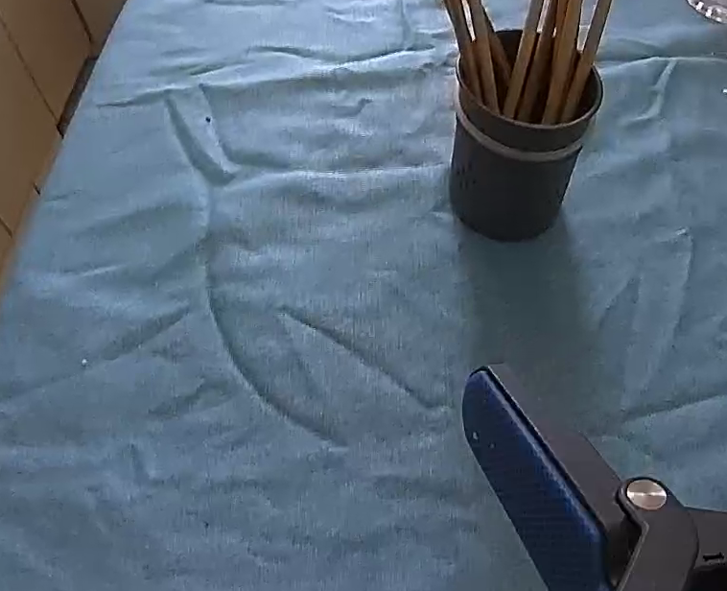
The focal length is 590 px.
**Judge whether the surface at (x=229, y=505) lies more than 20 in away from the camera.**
Nope

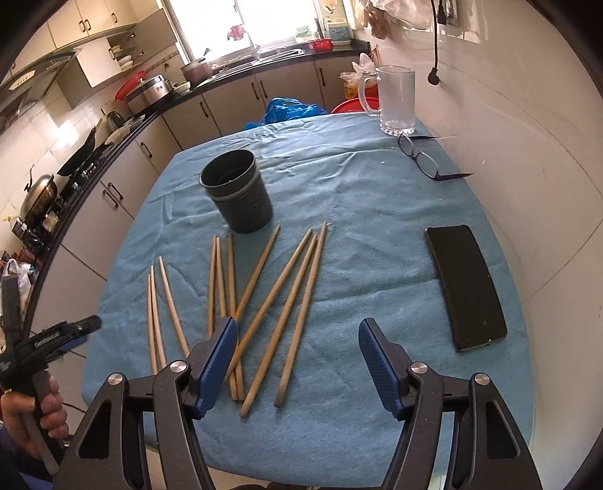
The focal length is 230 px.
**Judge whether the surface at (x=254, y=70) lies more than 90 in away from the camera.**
Nope

